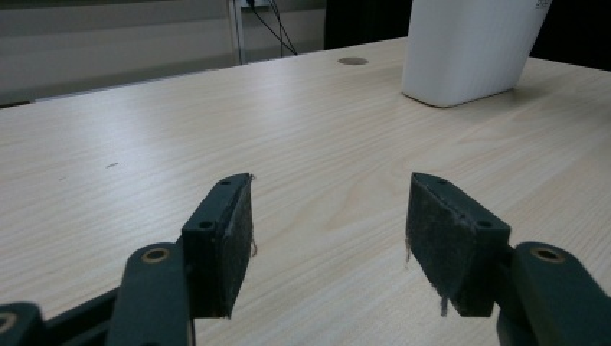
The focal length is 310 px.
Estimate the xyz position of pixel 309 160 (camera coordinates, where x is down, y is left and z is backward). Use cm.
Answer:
(-1.0, -0.3, -24.7)

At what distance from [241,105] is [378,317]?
265mm

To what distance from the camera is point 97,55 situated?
4.273 ft

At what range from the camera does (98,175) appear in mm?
230

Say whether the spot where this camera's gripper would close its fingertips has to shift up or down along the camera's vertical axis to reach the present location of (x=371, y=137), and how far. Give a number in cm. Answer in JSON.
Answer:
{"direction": "up", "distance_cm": 3.9}

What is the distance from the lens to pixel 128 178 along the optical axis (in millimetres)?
227

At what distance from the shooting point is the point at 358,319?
0.454ft

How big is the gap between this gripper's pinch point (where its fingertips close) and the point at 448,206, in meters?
0.043

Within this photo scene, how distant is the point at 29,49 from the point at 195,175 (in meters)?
1.428

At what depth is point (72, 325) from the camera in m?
0.061

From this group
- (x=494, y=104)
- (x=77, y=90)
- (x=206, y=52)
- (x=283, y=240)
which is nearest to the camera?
(x=283, y=240)

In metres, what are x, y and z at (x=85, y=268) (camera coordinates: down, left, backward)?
(0.049, 0.113, -0.159)

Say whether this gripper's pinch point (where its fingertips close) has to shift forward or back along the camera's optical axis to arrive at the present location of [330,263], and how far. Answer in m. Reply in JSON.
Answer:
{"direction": "forward", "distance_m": 0.050}

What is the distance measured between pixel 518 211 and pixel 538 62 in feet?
1.390

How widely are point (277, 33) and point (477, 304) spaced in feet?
5.814

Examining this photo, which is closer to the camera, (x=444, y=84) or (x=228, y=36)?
(x=444, y=84)

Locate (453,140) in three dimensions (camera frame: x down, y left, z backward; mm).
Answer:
(-29, -130, -275)

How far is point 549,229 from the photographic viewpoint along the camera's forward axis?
0.605 ft

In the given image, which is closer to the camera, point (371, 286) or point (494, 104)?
point (371, 286)

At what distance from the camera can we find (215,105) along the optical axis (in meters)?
0.340

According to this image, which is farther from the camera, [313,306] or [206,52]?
[206,52]

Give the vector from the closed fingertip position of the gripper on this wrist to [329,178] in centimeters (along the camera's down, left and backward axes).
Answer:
(-0.4, -0.8, -11.4)

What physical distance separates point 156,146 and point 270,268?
6.60 inches

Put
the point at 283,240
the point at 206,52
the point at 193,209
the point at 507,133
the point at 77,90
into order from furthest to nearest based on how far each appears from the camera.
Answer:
the point at 206,52 > the point at 77,90 > the point at 507,133 > the point at 193,209 > the point at 283,240

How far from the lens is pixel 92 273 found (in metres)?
0.157

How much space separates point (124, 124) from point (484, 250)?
32.3 centimetres

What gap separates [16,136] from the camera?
27.9 centimetres
